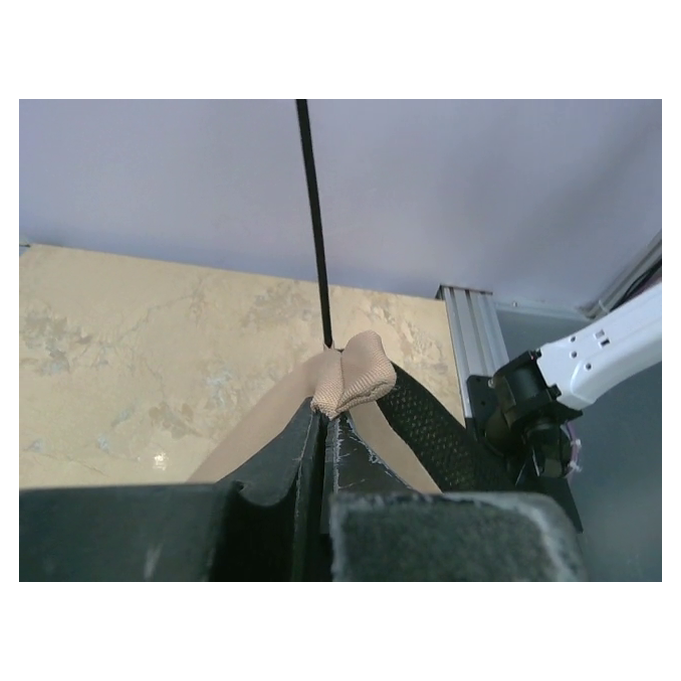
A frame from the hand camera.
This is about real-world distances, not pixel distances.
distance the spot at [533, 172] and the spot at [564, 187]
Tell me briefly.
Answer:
Best guess: 54 millimetres.
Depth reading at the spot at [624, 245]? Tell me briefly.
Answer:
Roughly 624 millimetres from the viewpoint.
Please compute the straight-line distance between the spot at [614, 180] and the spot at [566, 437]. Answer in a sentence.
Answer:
It's about 367 millimetres.
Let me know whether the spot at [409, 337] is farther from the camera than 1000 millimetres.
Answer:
no
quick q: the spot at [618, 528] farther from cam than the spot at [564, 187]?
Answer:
no
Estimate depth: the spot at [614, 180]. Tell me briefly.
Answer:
544 millimetres, roughly.
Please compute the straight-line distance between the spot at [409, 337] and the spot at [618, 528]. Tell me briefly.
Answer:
Looks like 365 millimetres.
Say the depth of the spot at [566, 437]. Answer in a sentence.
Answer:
The spot at [566, 437] sits about 539 millimetres away.
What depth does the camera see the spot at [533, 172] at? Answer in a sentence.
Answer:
The depth is 543 millimetres.
